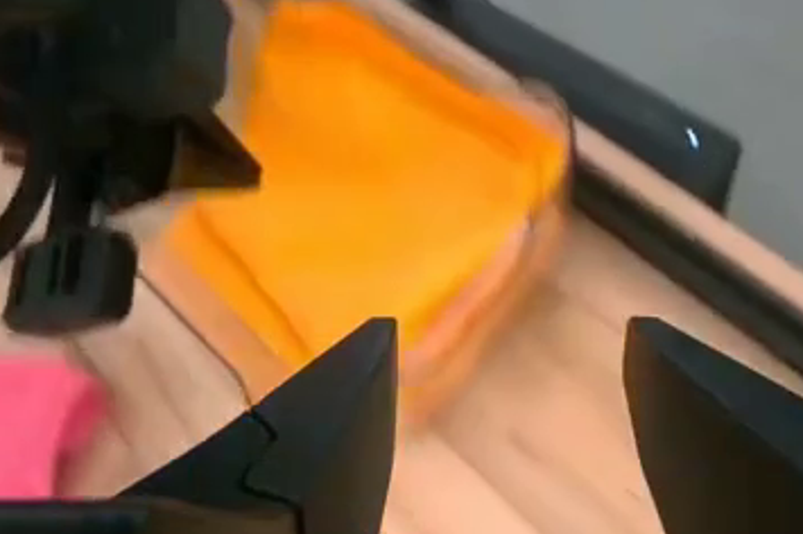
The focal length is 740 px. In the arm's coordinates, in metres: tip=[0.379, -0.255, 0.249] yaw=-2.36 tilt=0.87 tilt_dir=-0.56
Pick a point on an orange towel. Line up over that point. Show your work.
Orange towel: pixel (410, 170)
Spot straight below the gripper: (624, 514)
Gap right in the picture ≈ -0.095 m
Gap up in the picture ≈ 0.171 m
Picture right, in the arm's axes = (cos(yaw), sin(yaw)) = (cos(-2.36), sin(-2.36)) = (-0.710, -0.704)
Picture up, in the arm's axes = (-sin(yaw), cos(yaw)) = (0.704, -0.710)
Move = gap right × picture right + gap up × picture up = -0.095 × (-0.710, -0.704) + 0.171 × (0.704, -0.710) = (0.188, -0.055) m
Target = tip + move = (0.379, -0.255) + (0.188, -0.055) = (0.567, -0.310) m
Length of the move = √(0.188² + (-0.055)²) = 0.196 m
Lined up before the move (within 0.02 m)? 0.196 ≥ 0.02, so no
